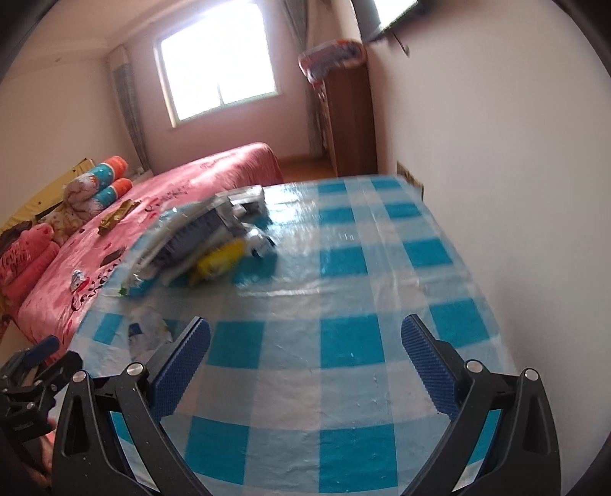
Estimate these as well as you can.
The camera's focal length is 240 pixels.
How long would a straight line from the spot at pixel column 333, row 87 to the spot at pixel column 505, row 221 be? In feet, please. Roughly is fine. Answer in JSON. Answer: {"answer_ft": 4}
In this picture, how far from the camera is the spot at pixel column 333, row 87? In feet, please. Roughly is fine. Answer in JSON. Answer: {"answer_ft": 4}
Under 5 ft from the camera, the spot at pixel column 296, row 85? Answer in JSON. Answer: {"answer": false}
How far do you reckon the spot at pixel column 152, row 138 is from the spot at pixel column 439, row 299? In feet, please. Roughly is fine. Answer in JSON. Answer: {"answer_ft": 11}
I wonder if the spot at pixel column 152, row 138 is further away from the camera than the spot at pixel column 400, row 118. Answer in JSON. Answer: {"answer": true}
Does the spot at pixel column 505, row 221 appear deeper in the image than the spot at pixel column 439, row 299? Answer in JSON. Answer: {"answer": true}
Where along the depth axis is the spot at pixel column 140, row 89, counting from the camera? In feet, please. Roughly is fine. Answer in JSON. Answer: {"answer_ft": 6}
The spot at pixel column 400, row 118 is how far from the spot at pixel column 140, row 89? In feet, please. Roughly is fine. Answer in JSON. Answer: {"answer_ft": 10}
